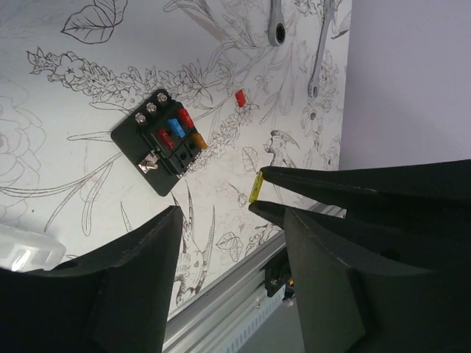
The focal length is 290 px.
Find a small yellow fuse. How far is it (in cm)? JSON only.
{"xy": [199, 139], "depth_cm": 29.0}
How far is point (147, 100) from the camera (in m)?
0.264
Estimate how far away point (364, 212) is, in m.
0.191
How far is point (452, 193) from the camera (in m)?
0.140
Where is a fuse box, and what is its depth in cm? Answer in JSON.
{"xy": [159, 137], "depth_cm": 25.9}
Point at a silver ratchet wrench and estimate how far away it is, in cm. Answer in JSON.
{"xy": [313, 90], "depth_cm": 52.8}
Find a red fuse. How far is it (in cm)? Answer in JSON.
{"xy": [184, 114], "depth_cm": 26.8}
